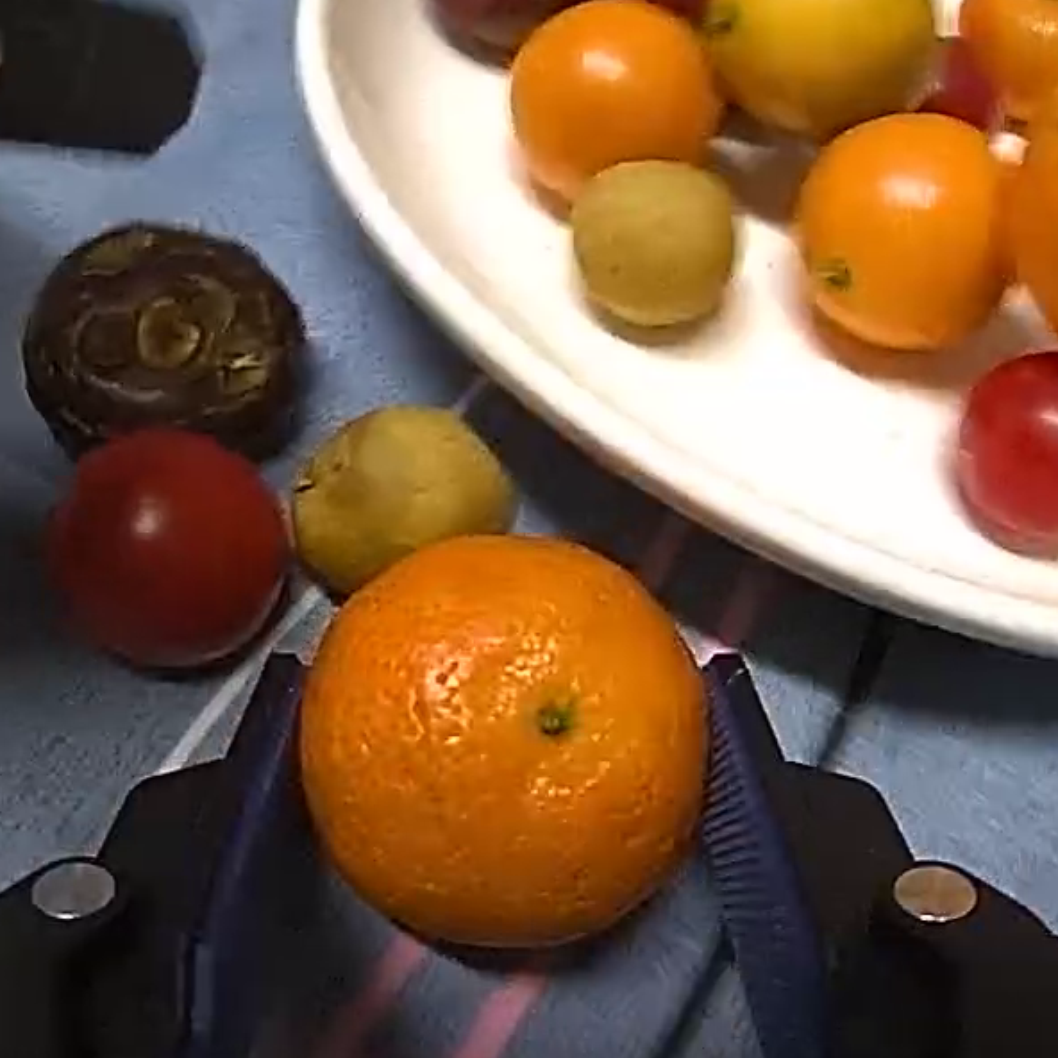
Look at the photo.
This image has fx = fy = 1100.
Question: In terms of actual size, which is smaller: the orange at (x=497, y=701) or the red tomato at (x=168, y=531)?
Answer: the red tomato

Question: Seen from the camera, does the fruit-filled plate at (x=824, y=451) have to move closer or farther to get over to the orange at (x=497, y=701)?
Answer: closer

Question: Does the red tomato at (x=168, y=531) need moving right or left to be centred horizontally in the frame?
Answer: right

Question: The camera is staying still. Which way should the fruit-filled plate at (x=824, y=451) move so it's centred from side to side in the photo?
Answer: left

